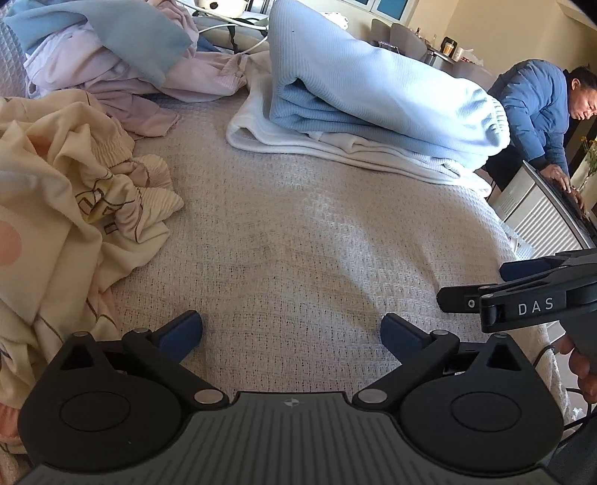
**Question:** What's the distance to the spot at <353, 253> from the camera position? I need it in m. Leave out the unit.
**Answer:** 0.175

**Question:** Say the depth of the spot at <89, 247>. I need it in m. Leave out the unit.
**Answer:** 0.109

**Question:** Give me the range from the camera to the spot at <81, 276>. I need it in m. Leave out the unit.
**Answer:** 0.097

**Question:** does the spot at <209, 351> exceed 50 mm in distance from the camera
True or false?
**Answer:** True

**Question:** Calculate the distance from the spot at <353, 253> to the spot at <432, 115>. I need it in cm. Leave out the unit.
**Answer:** 20.7

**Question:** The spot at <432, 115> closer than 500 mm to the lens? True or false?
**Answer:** True

